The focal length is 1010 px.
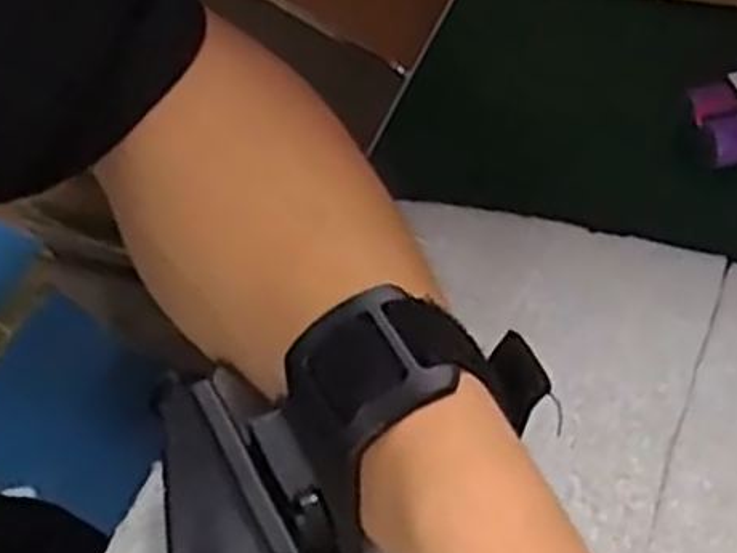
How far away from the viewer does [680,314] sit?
30.6 centimetres

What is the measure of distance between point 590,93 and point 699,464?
0.228m

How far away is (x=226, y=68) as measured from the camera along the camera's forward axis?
322 millimetres

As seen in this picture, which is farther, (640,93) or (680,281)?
(640,93)

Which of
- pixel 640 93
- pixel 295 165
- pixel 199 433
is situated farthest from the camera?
pixel 640 93

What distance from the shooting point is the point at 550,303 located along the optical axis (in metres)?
0.314

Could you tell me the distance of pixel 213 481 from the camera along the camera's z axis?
0.242 metres

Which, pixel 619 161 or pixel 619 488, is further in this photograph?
pixel 619 161

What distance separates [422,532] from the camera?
0.656 ft

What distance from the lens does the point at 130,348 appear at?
1.175 m

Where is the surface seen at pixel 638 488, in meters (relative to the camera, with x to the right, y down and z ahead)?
(0.073, 0.058, 0.267)

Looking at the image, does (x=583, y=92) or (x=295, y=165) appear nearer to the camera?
(x=295, y=165)

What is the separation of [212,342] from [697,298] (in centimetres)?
14.8

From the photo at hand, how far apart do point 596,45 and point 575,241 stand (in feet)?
0.471

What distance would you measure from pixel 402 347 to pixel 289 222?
6.4cm

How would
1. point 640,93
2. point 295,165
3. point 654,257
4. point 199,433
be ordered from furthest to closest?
point 640,93
point 654,257
point 295,165
point 199,433

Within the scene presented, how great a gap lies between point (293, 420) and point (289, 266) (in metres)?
0.040

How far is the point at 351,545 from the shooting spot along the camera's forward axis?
245mm

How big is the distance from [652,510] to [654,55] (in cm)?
23.9

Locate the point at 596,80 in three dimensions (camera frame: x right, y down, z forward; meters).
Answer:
(0.103, -0.089, 0.447)

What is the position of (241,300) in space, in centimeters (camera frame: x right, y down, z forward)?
(-3.3, 0.6, 27.4)

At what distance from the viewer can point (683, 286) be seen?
31.3 centimetres

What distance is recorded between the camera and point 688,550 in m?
0.255
